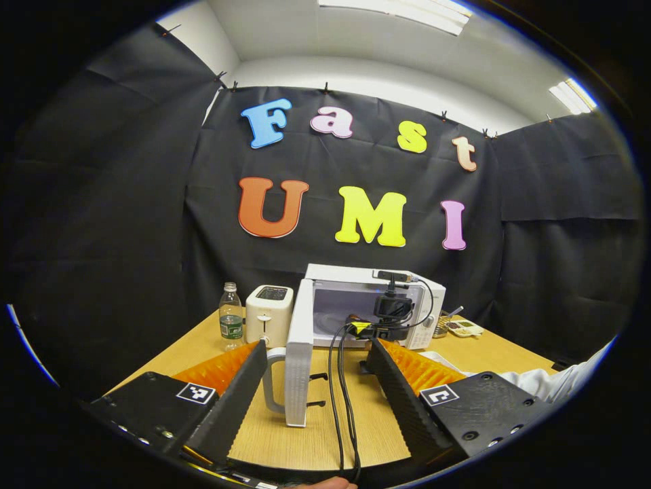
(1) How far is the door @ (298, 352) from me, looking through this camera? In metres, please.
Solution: It's 0.205m away.
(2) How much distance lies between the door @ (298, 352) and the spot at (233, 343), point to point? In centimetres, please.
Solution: Approximately 35.2cm.
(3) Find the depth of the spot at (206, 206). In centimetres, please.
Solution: Maybe 83.2cm.
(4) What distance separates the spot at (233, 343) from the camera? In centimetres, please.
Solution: Approximately 45.4cm.
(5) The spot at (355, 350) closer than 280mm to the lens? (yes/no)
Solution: no
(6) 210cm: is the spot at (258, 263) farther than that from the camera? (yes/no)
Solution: no
